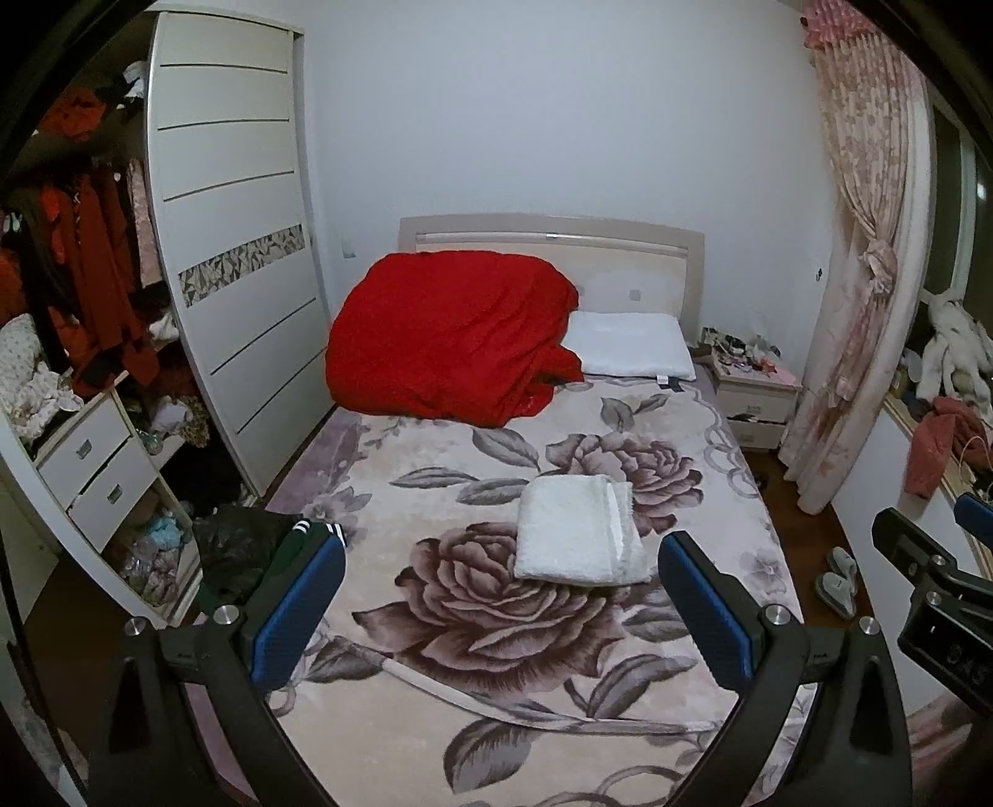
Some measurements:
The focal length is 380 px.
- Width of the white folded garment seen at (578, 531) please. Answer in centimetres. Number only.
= 25.1
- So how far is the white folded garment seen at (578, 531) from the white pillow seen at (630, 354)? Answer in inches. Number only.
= 34.1
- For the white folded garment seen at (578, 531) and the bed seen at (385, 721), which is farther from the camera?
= white folded garment
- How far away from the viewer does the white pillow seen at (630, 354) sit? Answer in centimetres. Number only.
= 137.8
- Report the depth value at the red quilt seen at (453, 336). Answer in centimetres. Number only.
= 117.6
